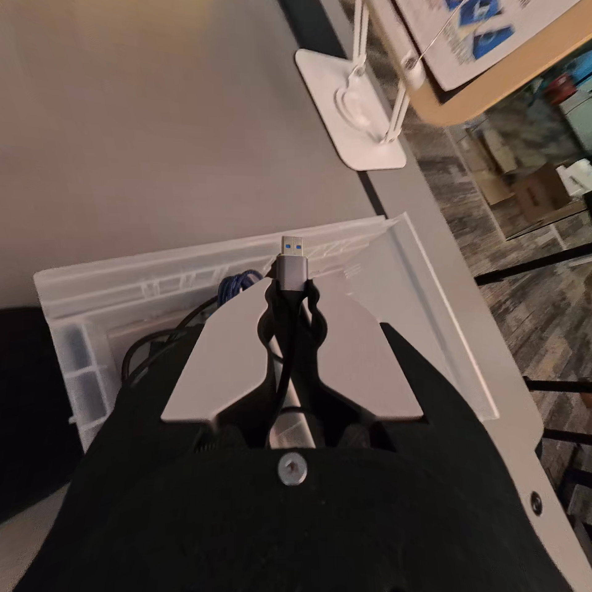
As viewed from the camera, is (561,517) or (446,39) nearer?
(446,39)

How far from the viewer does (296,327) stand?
0.128 meters

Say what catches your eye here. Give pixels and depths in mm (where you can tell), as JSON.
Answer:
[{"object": "clear plastic bin", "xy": [448, 320]}, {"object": "table", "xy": [144, 128], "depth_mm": 259}, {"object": "blue braided cable", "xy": [237, 281]}, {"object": "USB plug", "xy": [292, 261], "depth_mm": 133}, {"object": "wooden board", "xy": [480, 92], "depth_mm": 242}]

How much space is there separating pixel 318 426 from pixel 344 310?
18.4 cm

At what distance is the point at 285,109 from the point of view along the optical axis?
36.1 cm

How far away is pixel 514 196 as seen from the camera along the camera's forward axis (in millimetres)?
2599

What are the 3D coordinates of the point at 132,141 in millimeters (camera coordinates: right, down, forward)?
(-165, -155, 250)

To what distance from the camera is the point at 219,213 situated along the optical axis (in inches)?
10.70

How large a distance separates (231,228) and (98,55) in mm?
222

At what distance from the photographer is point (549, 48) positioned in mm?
213

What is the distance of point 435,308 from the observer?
0.248 m

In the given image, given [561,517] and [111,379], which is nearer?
[111,379]

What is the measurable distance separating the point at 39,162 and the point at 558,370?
3.017 meters

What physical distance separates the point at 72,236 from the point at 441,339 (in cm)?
35.0

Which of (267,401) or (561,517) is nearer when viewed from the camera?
(267,401)

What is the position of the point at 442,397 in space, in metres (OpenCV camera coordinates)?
(0.040, 0.028, 0.068)

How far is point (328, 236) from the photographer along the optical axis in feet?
0.679

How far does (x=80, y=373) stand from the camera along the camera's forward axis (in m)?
0.150
